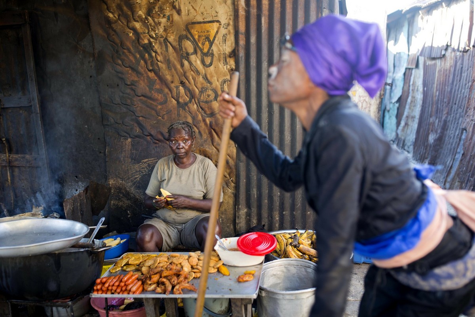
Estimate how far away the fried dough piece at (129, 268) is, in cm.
309.4
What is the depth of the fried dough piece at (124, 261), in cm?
316.4
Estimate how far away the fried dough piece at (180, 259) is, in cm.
310.2
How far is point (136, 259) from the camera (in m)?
3.20
